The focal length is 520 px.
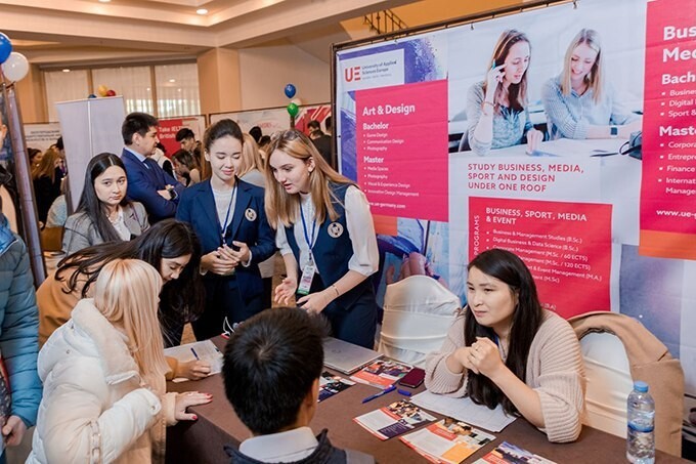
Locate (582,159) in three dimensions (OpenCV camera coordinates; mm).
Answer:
(931, -288, 2070)

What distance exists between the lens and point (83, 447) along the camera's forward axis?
1144 mm

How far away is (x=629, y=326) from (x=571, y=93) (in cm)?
95

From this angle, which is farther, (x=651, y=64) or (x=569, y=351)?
(x=651, y=64)

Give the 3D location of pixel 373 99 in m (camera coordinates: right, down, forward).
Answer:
(0.14, -0.73, 2.91)

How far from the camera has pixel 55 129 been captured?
7.79 m

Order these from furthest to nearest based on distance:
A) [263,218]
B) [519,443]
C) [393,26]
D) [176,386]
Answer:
[393,26]
[263,218]
[176,386]
[519,443]

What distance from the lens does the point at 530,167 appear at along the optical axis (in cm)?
224

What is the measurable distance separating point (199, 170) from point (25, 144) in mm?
2918

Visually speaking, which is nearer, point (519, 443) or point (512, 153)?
point (519, 443)

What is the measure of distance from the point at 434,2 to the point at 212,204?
6291mm

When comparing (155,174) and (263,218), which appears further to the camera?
(155,174)

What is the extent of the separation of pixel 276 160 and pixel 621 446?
1470 millimetres

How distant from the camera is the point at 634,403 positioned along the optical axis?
130cm

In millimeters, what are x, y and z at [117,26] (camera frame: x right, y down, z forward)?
(-3196, -2848, 7234)

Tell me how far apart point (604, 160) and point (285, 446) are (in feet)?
5.50

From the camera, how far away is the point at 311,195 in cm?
211

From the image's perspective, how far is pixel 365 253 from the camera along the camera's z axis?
2105mm

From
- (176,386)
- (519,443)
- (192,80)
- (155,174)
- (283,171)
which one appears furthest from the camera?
(192,80)

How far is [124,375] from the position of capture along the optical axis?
50.3 inches

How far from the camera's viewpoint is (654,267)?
74.8 inches

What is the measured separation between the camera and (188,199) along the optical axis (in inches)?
96.3

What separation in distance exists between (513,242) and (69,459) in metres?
1.85
